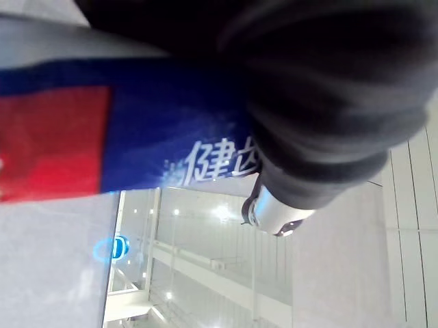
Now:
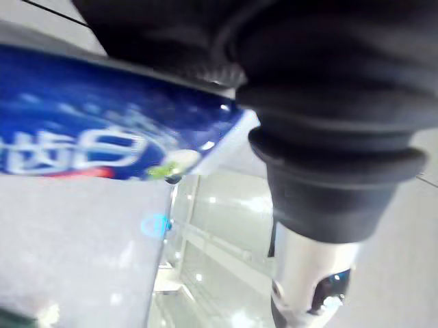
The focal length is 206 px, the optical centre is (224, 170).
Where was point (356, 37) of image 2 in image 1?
moved
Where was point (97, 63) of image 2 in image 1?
on the gripper
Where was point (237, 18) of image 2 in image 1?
on the gripper
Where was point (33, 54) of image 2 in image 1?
on the gripper
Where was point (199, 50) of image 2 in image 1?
on the gripper
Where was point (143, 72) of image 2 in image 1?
on the gripper
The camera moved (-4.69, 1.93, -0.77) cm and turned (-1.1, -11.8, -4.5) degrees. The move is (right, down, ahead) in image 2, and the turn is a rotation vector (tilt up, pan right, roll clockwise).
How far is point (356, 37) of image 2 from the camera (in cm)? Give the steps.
Same point in image 1: it moved, so can't triangulate
Depth by eye ≈ 7.7 cm
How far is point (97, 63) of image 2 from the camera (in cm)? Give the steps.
Same point in image 1: it moves with the camera, so can't triangulate
Depth by eye ≈ 6.2 cm
